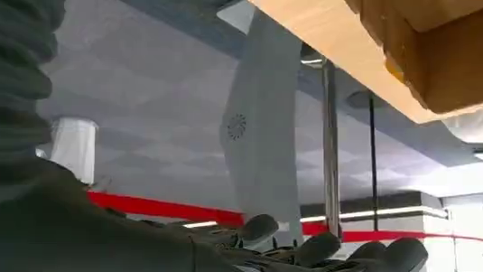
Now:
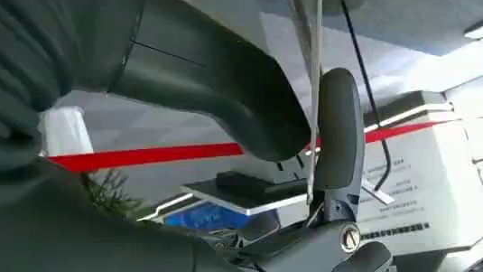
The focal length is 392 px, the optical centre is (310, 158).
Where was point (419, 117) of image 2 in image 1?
[414, 216]
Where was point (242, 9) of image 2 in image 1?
[282, 91]
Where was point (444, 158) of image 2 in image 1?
[428, 263]
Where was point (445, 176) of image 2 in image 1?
out of view
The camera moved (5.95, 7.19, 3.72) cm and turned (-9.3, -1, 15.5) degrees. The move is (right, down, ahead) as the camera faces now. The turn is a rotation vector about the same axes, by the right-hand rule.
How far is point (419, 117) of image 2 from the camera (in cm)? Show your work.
Match in image 1: (414, 216)
Lens distortion: small
Without the rotation = (414, 216) rotated by (9.3, 1, -15.5) degrees = (424, 122)
Parallax in x = 424 - 419 = 5 px, too small to triangulate
Estimated depth ≈ 534.2 cm
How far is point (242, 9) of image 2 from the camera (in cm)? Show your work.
Match in image 1: (282, 91)
Lens distortion: small
Without the rotation = (282, 91) rotated by (9.3, 1, -15.5) degrees = (261, 34)
Parallax in y = 34 - 9 = 25 px
Pixels from centre = 34 - 158 = -124 px
Depth = (focal length × move down - pixels from centre × move ahead) / parallax = (392 × 7.19 - (-124) × 3.72) / 25 = (2818.48 - (-461.28)) / 25 = 3279.76 / 25 = 131.2 cm
